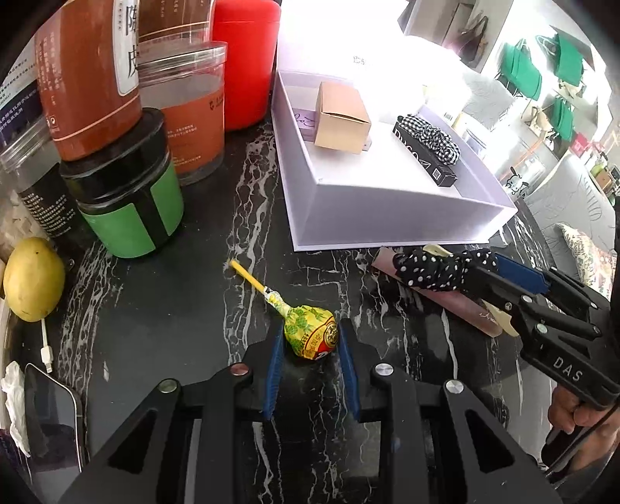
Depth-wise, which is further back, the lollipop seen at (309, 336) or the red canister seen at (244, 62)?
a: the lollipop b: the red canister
b
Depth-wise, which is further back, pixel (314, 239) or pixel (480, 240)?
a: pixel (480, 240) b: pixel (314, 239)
a
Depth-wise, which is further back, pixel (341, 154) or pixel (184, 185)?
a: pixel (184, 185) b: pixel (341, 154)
b
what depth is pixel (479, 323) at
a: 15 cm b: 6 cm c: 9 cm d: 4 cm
a
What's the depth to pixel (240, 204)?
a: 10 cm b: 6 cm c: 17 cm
c
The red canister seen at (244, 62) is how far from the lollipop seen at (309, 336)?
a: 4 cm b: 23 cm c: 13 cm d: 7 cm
b
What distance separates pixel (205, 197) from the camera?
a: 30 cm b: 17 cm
b
